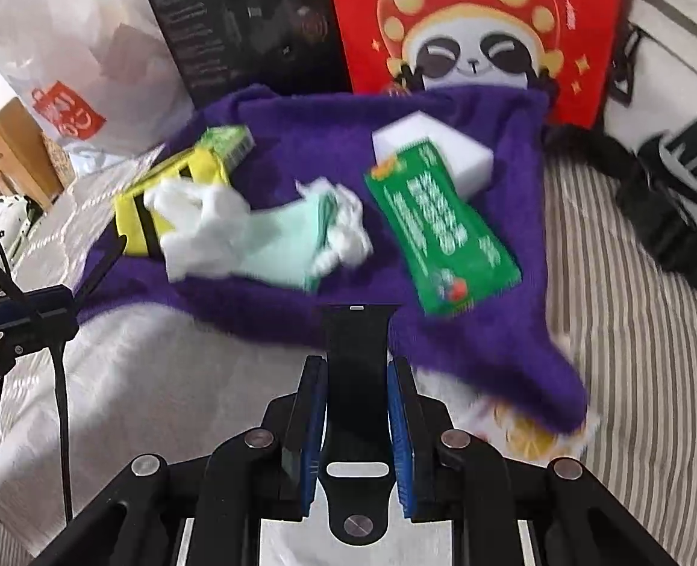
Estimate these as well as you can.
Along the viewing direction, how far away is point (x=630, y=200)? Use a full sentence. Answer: The z-distance from the camera to point (x=630, y=200) is 21cm.
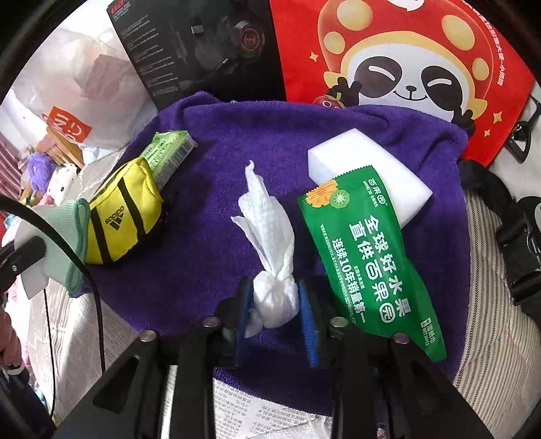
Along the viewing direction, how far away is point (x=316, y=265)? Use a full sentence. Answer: The z-distance from the camera to point (x=316, y=265) is 13cm.
